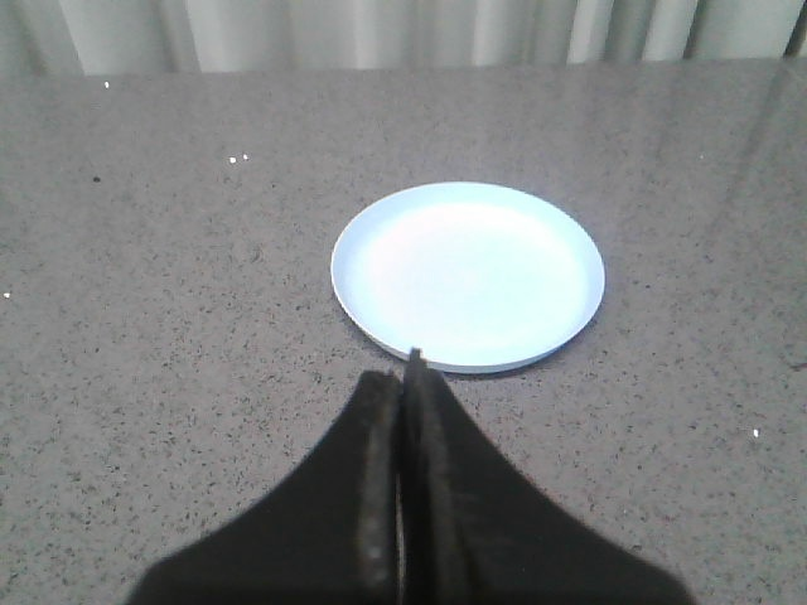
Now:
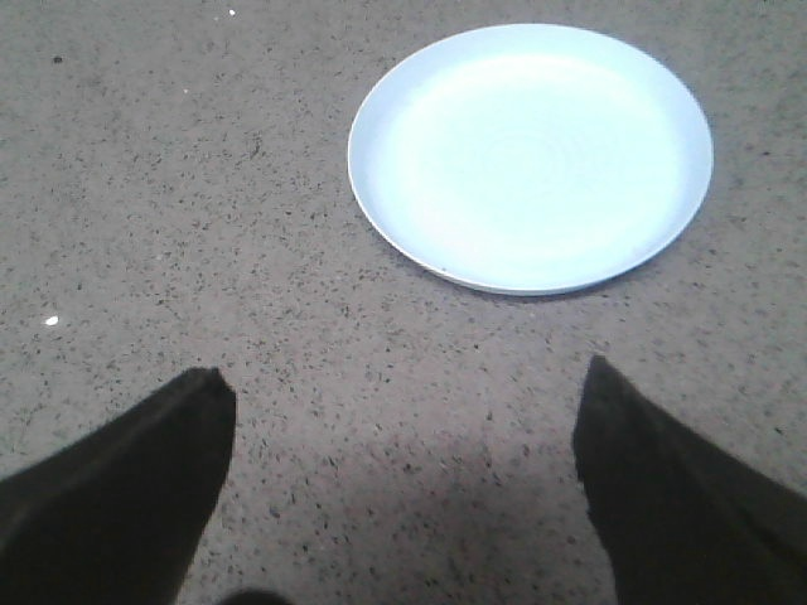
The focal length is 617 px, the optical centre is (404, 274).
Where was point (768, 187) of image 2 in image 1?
[648, 309]
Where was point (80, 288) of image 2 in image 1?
[97, 350]
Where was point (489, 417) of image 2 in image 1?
hidden
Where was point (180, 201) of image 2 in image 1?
[190, 290]
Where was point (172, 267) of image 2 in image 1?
[177, 339]
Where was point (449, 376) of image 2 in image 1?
hidden
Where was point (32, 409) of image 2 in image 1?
[44, 441]
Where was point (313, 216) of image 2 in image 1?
[298, 307]
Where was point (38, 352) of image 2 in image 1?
[55, 398]
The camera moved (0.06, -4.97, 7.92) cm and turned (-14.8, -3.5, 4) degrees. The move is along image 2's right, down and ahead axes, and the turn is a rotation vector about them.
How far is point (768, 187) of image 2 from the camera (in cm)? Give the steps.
In image 1: (648, 309)
Lens distortion: small
Corrected for the turn = (648, 309) rotated by (14.8, 3.5, -4) degrees = (695, 127)
Parallax in x = 695 - 768 = -73 px
Pixels from centre = 695 - 404 = 291 px
Depth = (focal length · move right - pixels from centre · move ahead) / parallax = (617 · 0.06 - 291 · 7.92) / (-73) = (37.02 - 2304.72) / (-73) = -2267.7 / (-73) = 31.1 cm
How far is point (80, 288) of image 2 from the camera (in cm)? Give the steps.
In image 1: (97, 350)
Lens distortion: small
Corrected for the turn = (97, 350) rotated by (14.8, 3.5, -4) degrees = (144, 209)
Parallax in y = 209 - 288 = -79 px
Pixels from centre = 209 - 274 = -65 px
Depth = (focal length · move down - pixels from centre · move ahead) / parallax = (617 · (-4.97) - (-65) · 7.92) / (-79) = (-3066.49 - (-514.8)) / (-79) = -2551.69 / (-79) = 32.3 cm
